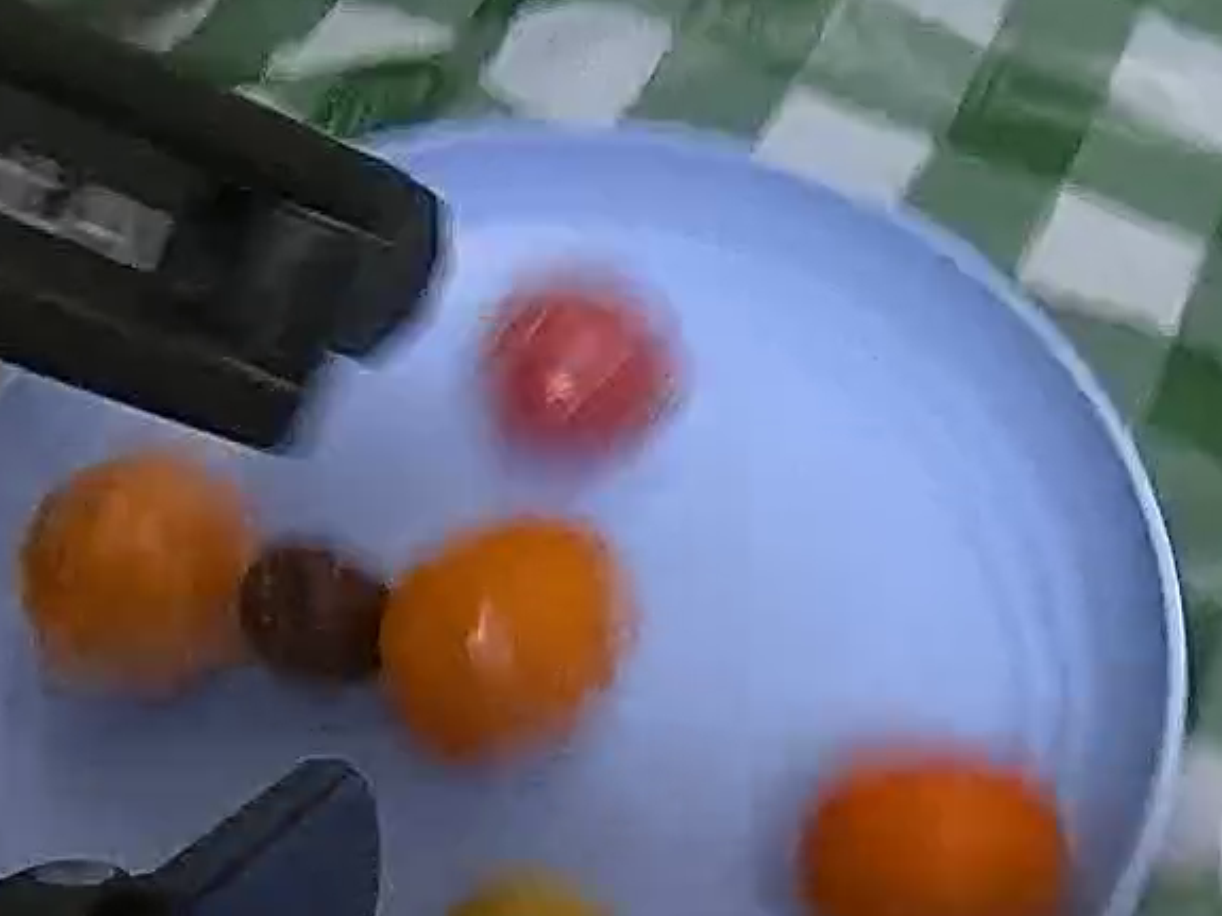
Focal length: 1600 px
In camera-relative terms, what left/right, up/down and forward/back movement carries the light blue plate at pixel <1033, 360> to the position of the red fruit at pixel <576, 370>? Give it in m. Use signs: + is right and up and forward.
-0.076, -0.002, -0.005
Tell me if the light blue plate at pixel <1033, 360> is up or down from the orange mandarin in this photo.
up
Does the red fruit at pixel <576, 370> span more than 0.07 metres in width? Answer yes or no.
No.
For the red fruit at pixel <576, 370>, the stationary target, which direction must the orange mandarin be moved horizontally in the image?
left
